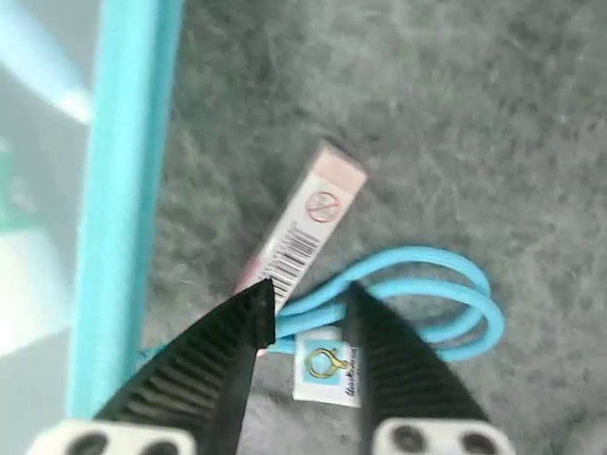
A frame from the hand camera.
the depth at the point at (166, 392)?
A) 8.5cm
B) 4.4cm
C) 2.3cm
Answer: A)
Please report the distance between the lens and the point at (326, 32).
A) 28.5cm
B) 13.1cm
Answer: B)
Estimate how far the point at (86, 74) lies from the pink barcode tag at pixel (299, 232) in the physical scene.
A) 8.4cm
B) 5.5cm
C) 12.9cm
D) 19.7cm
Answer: A)
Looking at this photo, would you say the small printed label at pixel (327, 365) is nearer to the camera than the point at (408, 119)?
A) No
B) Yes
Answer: A)
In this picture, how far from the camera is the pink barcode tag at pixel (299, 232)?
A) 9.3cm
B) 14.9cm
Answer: B)
